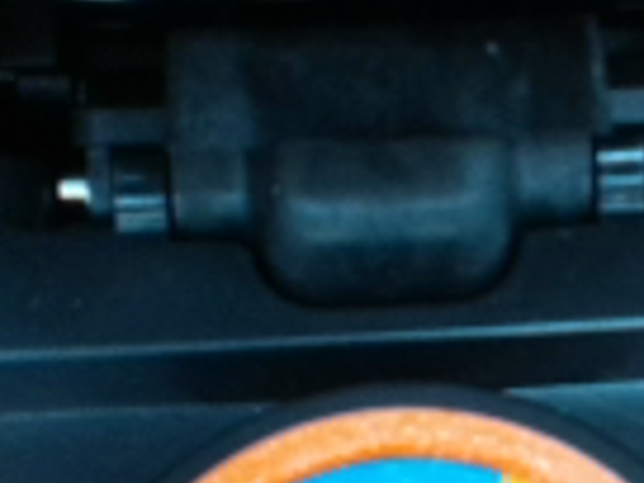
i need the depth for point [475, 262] approx. 5.0 in
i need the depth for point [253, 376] approx. 5.1 in
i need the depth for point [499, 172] approx. 4.9 in
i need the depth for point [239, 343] approx. 4.9 in
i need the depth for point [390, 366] approx. 5.1 in
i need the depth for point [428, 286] approx. 5.0 in
